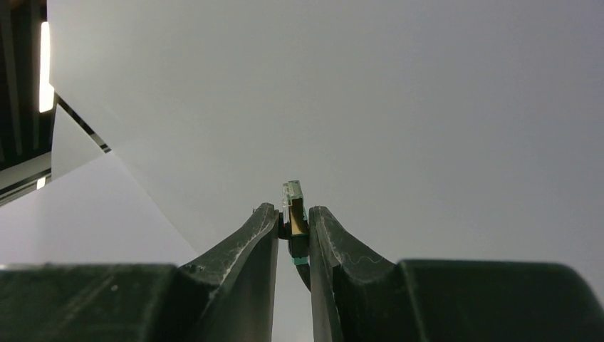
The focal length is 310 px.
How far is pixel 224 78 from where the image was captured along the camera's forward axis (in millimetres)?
562

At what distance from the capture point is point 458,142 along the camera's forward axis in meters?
0.375

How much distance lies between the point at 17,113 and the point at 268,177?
3024 millimetres

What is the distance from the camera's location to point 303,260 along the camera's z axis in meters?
0.133

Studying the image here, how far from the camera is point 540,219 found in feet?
1.183

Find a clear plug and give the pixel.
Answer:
(293,202)

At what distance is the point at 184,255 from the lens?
1031 millimetres

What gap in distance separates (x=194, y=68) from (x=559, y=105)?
22.21 inches

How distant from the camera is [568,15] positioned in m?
0.272

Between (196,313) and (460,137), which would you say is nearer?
(196,313)

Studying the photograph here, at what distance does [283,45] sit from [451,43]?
23.2 centimetres

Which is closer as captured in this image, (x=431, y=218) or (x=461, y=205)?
(x=461, y=205)

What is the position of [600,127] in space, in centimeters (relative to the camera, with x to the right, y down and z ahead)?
(28.8, -4.1, 29.2)

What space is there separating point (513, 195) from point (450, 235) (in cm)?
10.9

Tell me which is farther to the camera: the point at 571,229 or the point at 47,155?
the point at 47,155

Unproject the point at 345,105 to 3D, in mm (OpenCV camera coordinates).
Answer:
(66, -93, 445)

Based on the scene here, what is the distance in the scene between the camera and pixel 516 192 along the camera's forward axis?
14.30 inches

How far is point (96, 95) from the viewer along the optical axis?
0.888 m
